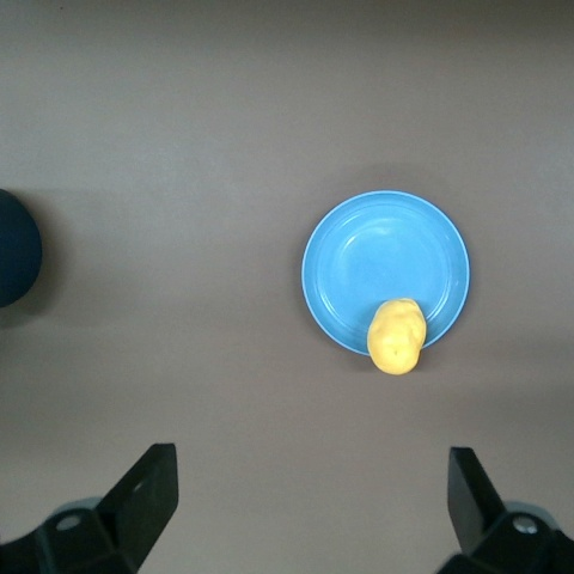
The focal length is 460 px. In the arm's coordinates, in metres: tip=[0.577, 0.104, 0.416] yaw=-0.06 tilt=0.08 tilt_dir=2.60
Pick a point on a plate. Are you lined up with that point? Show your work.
Plate: pixel (376, 256)
Spot straight below the gripper: (359, 310)
Gap right in the image ~ 0.022 m
Gap up in the image ~ 0.066 m
Image right, in the arm's axes = (cos(yaw), sin(yaw)) = (cos(-0.06), sin(-0.06)) = (0.998, -0.060)
Image up, in the arm's axes = (-sin(yaw), cos(yaw)) = (0.060, 0.998)
Move = gap right * image right + gap up * image up = 0.022 * (0.998, -0.060) + 0.066 * (0.060, 0.998) = (0.026, 0.065) m
Goal = tip + move = (0.577, 0.104) + (0.026, 0.065) = (0.603, 0.169) m
Distance to move = sqrt(0.026**2 + 0.065**2) = 0.070 m
Lined up (within 0.02 m)? 0.070 >= 0.02, so no
